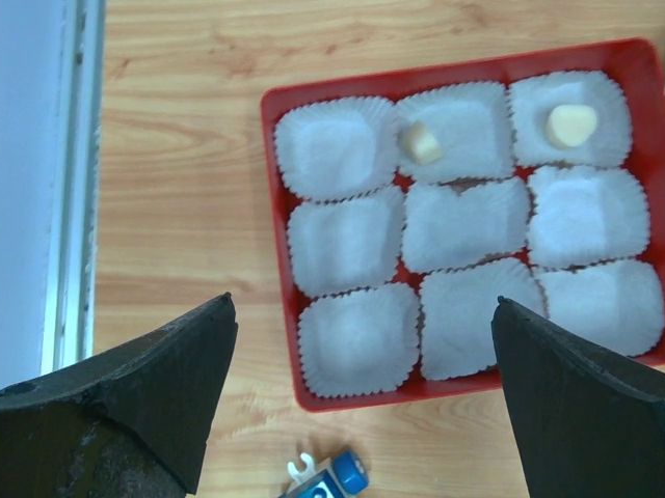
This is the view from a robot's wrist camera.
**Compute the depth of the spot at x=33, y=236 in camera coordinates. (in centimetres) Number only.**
38.9

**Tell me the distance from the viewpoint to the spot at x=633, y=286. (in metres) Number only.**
0.293

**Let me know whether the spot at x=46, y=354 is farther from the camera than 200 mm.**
Yes.

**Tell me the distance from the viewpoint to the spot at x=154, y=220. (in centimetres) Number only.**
34.5

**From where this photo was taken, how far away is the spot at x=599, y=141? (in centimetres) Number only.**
29.9

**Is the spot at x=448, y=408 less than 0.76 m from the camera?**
Yes.

